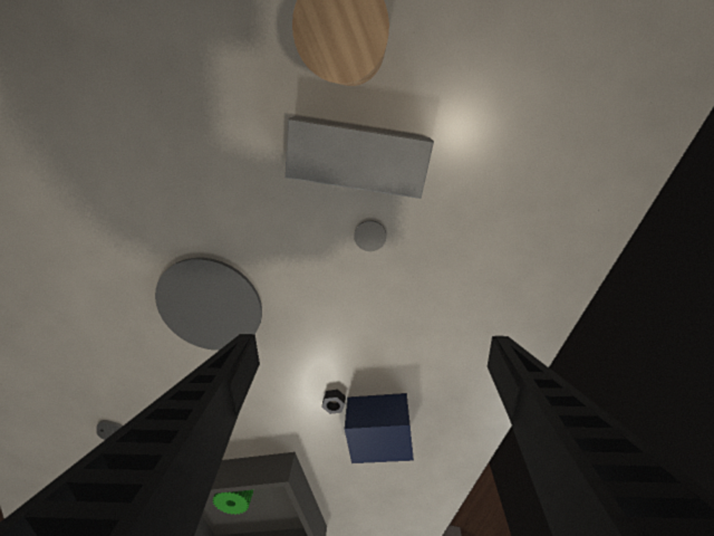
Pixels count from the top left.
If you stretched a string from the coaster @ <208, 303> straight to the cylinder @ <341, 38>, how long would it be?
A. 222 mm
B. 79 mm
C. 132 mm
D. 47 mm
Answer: A. 222 mm
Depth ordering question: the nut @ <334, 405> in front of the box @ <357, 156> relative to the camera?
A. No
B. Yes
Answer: A. No
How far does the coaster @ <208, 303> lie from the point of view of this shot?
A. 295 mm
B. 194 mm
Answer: A. 295 mm
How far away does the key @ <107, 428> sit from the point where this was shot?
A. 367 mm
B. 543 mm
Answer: A. 367 mm
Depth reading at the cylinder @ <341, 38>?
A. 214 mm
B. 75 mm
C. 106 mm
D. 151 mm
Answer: D. 151 mm
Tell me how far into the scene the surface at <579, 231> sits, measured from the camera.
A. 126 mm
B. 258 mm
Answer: B. 258 mm
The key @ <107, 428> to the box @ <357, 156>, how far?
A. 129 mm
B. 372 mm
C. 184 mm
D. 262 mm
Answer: B. 372 mm
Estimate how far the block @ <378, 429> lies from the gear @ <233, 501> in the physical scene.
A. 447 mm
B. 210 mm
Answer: B. 210 mm
